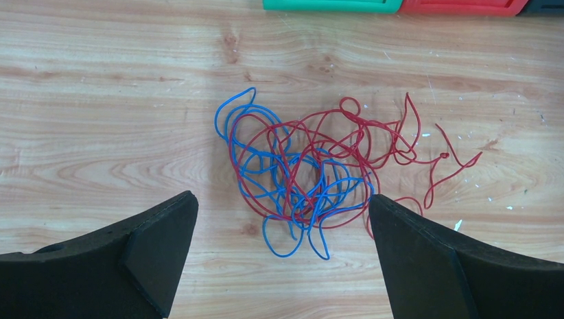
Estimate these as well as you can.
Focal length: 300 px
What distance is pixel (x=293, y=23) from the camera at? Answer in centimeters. 27.8
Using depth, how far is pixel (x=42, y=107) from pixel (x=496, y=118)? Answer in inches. 17.1
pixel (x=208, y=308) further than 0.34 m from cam No.
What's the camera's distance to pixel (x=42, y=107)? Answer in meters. 0.252
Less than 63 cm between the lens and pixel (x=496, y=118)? Yes.
